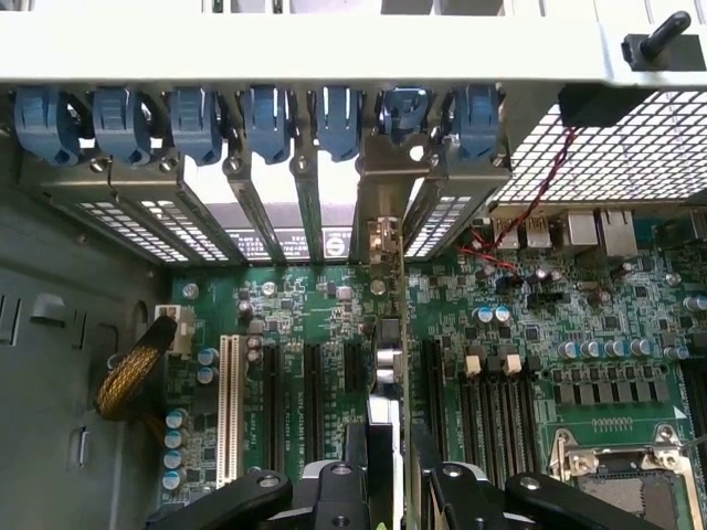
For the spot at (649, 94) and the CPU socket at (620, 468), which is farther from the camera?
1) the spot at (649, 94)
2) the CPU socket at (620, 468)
2) the CPU socket at (620, 468)
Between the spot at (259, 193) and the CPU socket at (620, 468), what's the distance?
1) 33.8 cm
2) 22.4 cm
2) 22.4 cm
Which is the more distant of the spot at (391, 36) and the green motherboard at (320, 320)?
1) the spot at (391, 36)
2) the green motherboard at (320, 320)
2) the green motherboard at (320, 320)
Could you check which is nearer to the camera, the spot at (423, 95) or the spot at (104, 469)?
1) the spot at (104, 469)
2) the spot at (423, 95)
2) the spot at (423, 95)
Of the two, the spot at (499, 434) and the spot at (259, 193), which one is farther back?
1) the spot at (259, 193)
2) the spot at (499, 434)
2) the spot at (499, 434)
